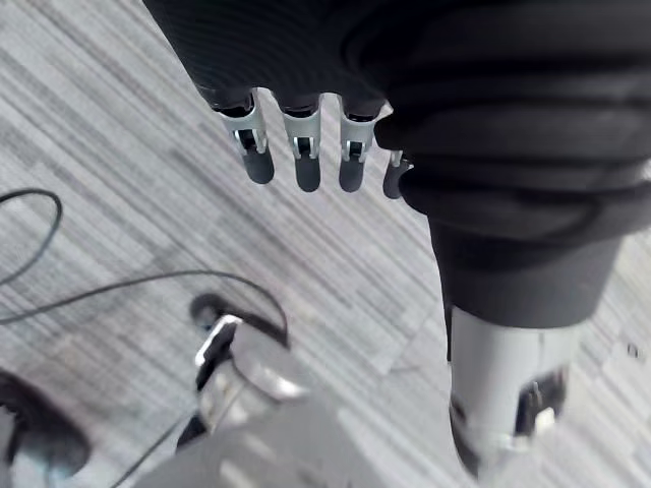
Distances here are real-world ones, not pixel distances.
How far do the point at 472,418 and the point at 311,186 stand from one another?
16.2 centimetres

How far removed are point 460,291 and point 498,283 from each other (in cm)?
1.1

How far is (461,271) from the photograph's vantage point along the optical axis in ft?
0.240

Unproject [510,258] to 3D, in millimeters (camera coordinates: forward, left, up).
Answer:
(64, -37, -1)

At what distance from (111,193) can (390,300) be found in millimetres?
529

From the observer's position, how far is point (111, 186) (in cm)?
50.8

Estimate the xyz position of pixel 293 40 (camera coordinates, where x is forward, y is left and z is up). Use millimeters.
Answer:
(68, 9, 48)

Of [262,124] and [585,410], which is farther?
[585,410]

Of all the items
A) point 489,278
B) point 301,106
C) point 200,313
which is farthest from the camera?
point 200,313

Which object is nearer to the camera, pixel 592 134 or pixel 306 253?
pixel 592 134

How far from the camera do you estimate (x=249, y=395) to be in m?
0.296

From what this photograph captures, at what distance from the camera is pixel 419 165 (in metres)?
0.070

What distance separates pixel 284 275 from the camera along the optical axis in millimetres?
556

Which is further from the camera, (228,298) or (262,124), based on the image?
(228,298)

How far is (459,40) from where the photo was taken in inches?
1.93

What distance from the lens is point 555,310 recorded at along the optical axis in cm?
7.0

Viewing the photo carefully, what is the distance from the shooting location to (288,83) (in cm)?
8.7

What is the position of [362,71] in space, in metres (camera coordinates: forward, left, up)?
(0.069, -0.006, 0.042)

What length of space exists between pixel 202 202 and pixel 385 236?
0.342 metres

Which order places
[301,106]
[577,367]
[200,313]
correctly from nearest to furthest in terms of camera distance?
[301,106], [200,313], [577,367]

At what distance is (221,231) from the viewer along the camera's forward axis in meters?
0.537

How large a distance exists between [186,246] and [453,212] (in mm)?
542

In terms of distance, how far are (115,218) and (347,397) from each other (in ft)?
1.694
